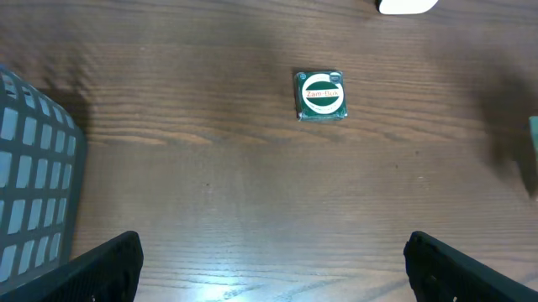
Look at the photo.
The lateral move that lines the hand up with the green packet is 6.5 cm right.
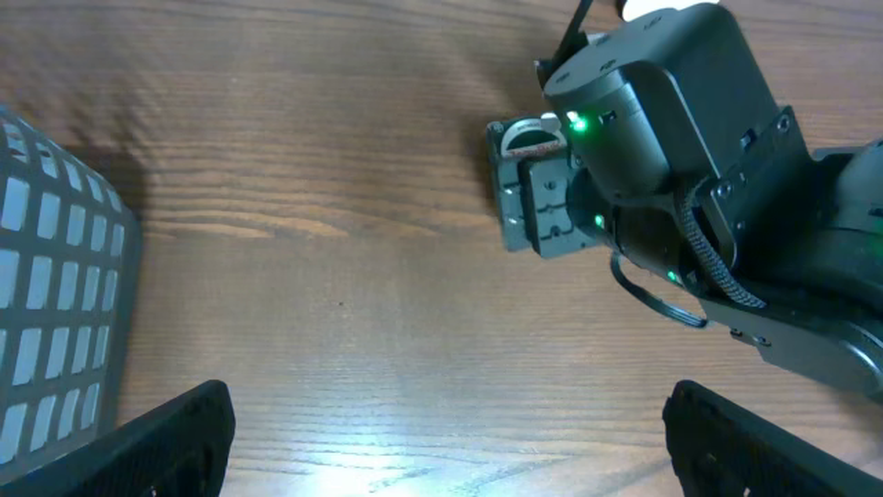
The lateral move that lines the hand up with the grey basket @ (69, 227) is 21.0 cm left.
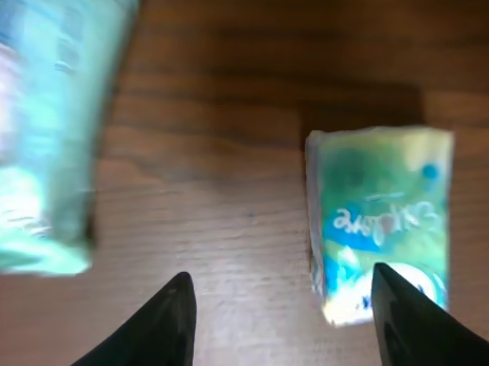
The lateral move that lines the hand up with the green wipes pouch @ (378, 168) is 3.7 cm right.
